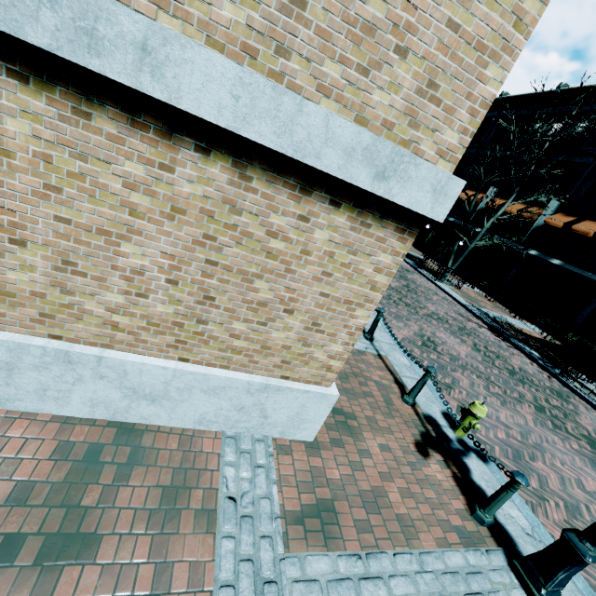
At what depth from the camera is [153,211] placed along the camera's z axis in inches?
95.0

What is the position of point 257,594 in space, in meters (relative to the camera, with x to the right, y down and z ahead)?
(-0.33, 2.42, 2.44)

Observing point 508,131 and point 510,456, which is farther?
point 508,131

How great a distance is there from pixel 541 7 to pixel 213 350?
12.9ft

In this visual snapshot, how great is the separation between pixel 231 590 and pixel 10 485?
79.1 inches

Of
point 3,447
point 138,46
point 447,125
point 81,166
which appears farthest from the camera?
point 3,447

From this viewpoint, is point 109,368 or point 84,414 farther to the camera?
point 84,414

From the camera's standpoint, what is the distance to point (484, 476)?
184 inches

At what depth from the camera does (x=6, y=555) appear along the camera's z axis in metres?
2.13

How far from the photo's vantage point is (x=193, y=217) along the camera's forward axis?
2.49 meters

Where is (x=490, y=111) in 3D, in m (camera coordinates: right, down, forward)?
(16.47, -15.99, 25.52)

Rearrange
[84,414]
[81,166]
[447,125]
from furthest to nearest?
[84,414] > [447,125] > [81,166]

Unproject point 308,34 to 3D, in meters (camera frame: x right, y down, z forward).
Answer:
(0.07, -1.81, 2.05)

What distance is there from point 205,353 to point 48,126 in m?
2.21

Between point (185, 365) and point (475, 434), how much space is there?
226 inches

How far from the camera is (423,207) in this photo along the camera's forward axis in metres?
2.69

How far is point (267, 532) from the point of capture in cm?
286

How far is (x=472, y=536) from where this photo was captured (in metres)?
3.70

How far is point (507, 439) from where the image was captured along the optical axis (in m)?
6.14

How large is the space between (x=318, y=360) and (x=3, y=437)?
3.10 m

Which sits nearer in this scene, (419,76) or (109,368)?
(419,76)

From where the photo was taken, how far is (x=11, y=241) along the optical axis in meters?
2.34

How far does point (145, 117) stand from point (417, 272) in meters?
18.8
